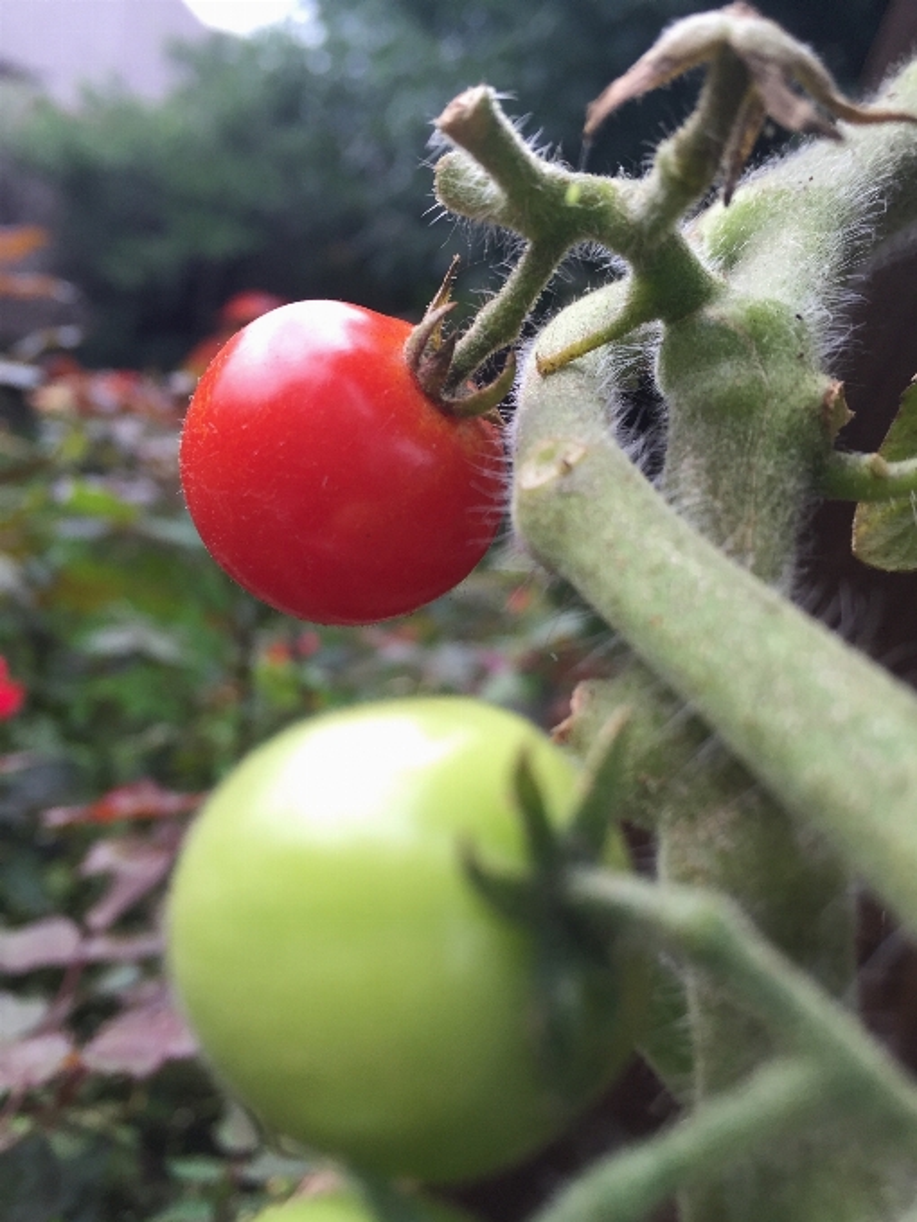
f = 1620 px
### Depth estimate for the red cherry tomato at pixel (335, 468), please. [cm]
13 centimetres

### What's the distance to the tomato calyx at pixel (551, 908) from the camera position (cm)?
9 centimetres

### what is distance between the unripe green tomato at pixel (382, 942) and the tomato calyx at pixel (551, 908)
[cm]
1 centimetre

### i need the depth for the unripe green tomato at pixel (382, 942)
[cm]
8 centimetres

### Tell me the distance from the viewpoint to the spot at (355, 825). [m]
0.09 metres

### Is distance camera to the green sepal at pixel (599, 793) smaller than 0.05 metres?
no

